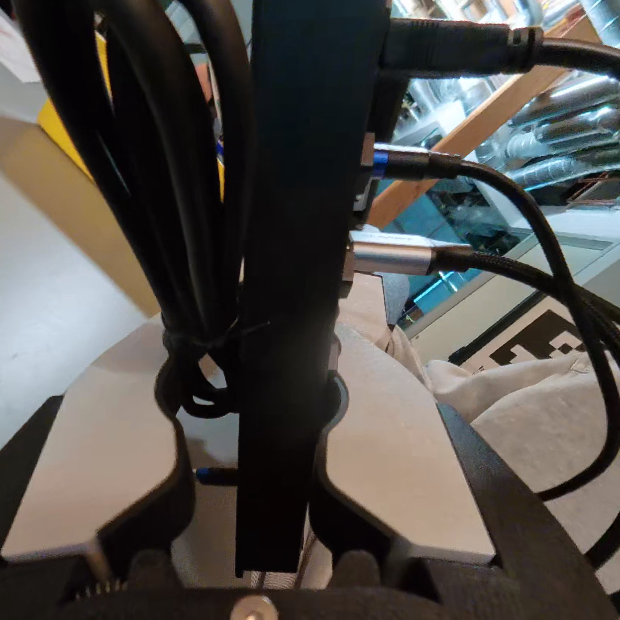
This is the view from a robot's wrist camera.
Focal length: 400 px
**Question:** Is the separation between point (179, 130) and the camera under 0.11 m?
A: No B: Yes
**Answer:** B

**Question:** Is the separation between point (331, 268) and the camera under 0.13 m?
A: No B: Yes
**Answer:** B

**Question:** Is the separation between point (224, 477) and the camera under 0.16 m?
A: No B: Yes
**Answer:** B

